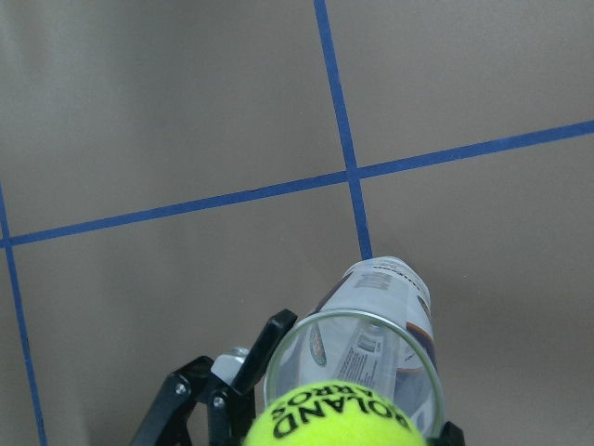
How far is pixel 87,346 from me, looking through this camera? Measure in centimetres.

Roughly 46.3 cm.

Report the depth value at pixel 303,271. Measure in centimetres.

It's about 39.7 cm away.

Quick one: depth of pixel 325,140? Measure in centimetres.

Approximately 38.6 cm.

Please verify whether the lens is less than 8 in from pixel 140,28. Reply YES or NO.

NO

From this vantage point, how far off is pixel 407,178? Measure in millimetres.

The depth is 369 mm.

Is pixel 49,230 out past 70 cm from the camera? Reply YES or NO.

NO

